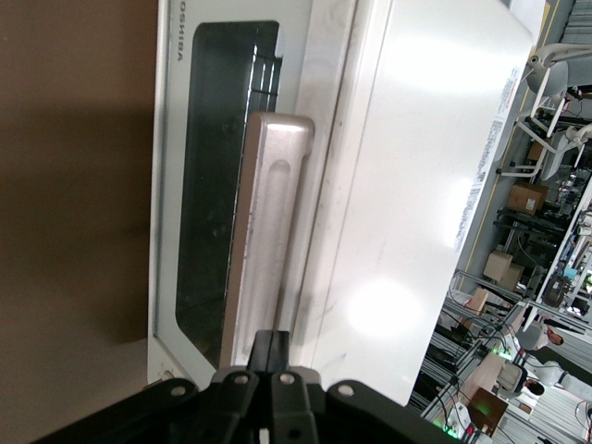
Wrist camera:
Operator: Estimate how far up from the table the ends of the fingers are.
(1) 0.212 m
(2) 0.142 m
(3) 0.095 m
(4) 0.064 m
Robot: (1)
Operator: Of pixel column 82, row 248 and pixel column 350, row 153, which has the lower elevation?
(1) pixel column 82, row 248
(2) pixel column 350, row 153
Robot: (1)
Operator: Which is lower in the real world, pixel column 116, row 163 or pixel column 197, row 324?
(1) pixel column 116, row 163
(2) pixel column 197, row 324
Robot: (1)
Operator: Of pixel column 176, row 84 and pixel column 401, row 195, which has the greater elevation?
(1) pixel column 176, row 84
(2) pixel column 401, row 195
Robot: (2)
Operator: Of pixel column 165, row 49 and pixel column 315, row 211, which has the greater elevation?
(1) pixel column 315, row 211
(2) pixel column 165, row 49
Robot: (1)
